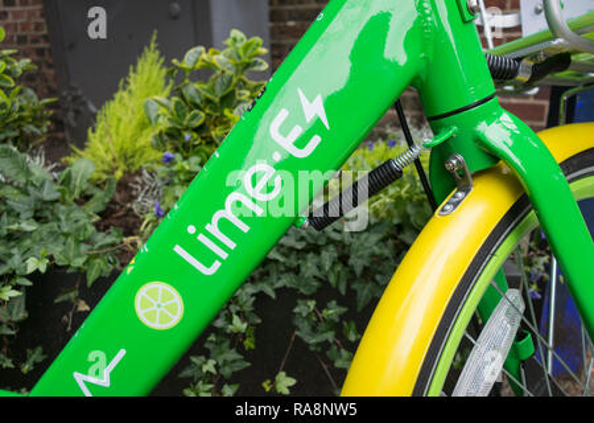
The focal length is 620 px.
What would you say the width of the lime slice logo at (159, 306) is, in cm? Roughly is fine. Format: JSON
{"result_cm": 4}
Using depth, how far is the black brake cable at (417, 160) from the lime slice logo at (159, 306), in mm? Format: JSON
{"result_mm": 256}
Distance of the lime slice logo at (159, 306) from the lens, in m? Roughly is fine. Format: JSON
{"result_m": 0.49}
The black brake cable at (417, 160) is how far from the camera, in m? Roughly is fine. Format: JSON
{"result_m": 0.55}
